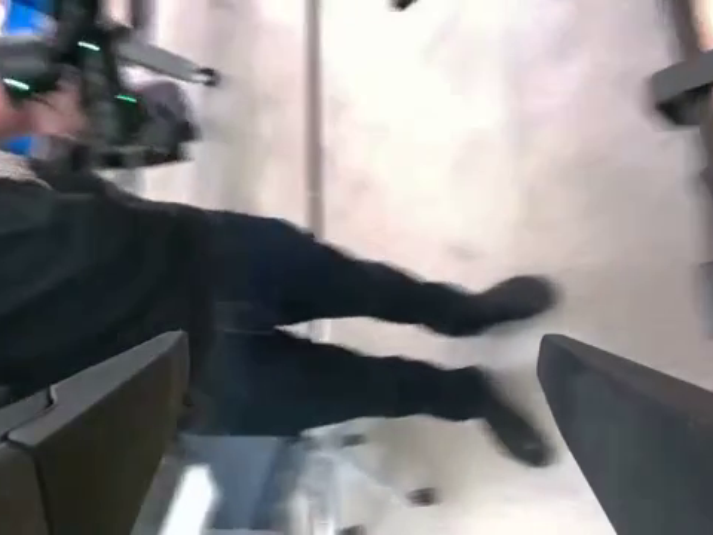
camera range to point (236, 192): 2.7 m
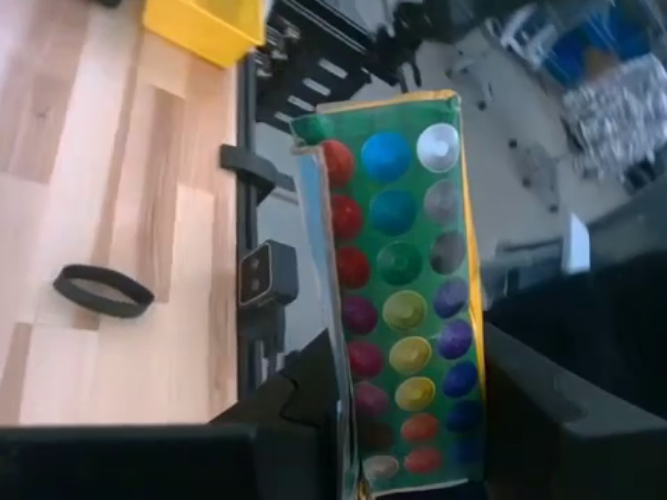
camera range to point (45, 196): 0.3 m
